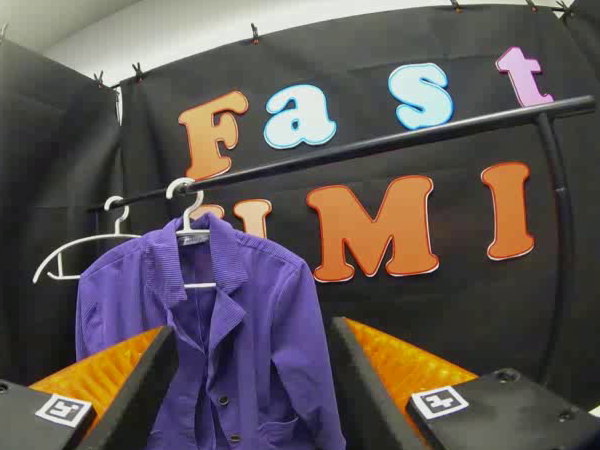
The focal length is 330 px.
Would the point at (75,184) be more than 17 in from the camera in this shot?

yes

I want to know how far the point at (474,242) is from the camera. In inches, please. Leave out the unit.

34.0

Camera-wise, the point at (233,232) or the point at (185,104), which is closer?

point at (233,232)

Please tell me the depth of the point at (52,171) as seen from the camera. In inches, please. Leave out the unit.

32.7

Camera distance of the point at (113,406)? In inches, please. Leave out the unit.

2.9

Depth reading at the point at (256,104)? In inches, please. Leave out the unit.

41.3

